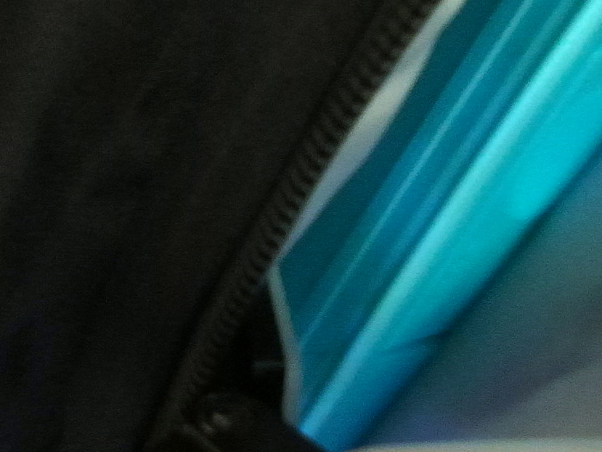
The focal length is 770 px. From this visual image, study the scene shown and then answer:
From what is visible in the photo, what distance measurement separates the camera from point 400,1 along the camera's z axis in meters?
0.103

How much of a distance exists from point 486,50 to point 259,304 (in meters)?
0.072

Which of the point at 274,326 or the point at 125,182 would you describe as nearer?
the point at 274,326

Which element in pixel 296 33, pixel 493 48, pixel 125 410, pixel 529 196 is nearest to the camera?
pixel 296 33

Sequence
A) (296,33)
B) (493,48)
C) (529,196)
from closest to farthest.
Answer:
(296,33) → (493,48) → (529,196)

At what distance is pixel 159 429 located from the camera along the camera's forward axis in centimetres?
12.7

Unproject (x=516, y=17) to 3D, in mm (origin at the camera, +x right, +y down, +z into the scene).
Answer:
(40, -39, 155)

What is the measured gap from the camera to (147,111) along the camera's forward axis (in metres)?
0.161

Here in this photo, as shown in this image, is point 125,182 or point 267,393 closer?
point 267,393

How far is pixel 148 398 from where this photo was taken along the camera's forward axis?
13.0cm

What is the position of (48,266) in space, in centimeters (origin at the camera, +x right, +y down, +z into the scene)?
(-5.8, 0.9, 16.9)

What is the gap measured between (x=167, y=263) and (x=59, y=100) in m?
0.052

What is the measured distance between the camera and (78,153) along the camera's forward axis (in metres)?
0.162

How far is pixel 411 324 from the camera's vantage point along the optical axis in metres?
0.198

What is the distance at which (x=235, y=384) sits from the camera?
0.116 meters

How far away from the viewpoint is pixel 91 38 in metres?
0.152

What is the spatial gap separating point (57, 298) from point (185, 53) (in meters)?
0.063

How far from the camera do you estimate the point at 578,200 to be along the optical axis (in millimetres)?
211

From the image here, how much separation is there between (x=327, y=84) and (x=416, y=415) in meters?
0.133

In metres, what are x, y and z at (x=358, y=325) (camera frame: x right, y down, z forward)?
(0.012, 0.022, 0.175)

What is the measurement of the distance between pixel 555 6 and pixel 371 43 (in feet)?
0.211

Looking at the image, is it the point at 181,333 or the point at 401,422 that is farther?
the point at 401,422

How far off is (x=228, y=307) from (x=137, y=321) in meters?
0.021
